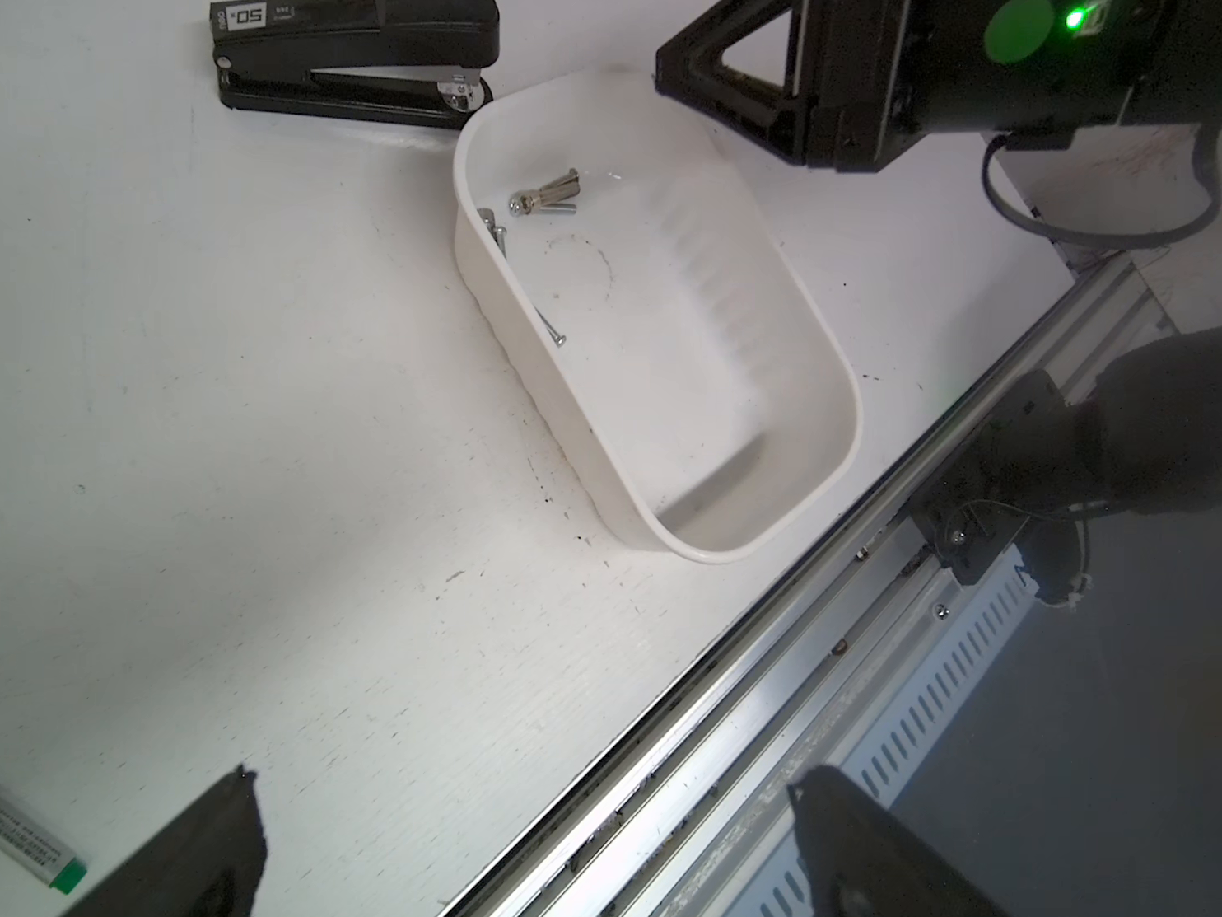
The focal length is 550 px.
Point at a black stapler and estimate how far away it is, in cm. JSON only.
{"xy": [415, 43], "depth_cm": 29.5}
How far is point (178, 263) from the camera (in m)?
0.277
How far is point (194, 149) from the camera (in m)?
0.291
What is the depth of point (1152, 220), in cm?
53.5
